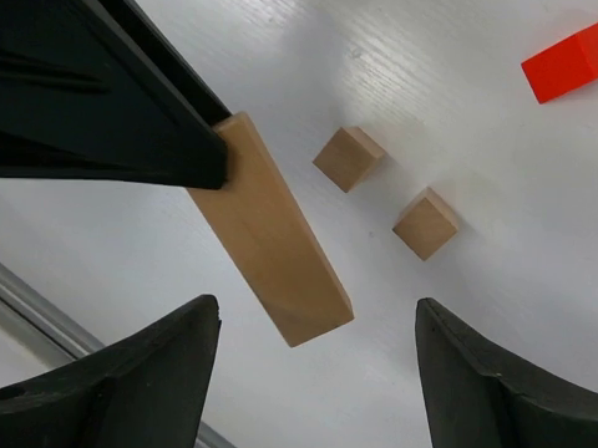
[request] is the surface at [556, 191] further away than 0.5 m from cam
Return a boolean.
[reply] False
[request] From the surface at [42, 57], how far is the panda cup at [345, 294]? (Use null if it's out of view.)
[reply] null
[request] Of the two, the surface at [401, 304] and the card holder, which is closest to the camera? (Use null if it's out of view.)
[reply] null
